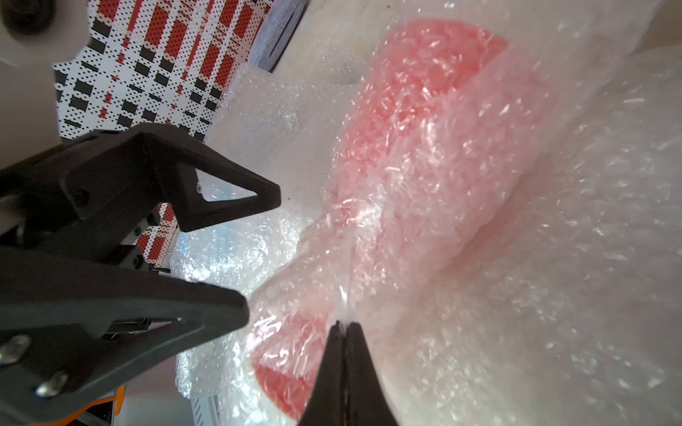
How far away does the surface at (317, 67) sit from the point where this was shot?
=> ~341 millimetres
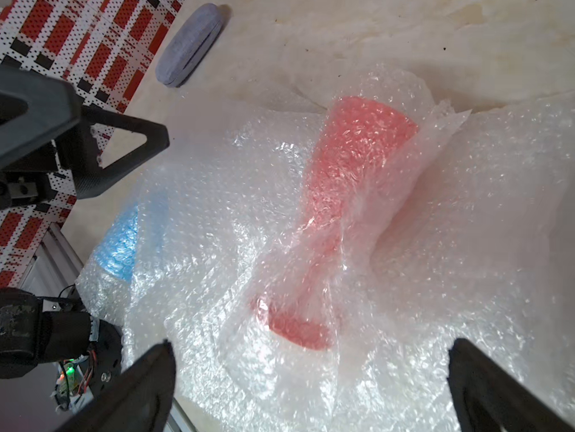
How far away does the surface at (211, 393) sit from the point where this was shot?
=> ~285 millimetres
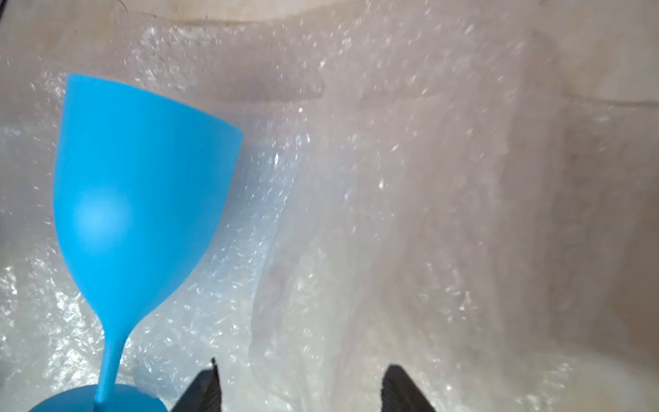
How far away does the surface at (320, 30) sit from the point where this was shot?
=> ~207 millimetres
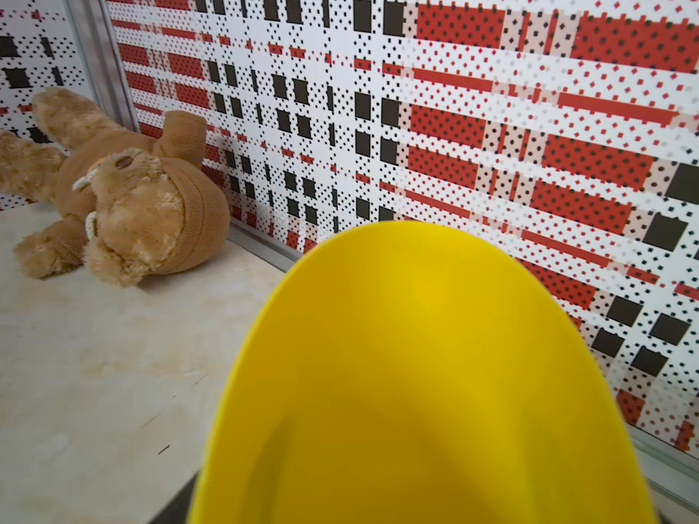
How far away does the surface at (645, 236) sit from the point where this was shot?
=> ~215 millimetres
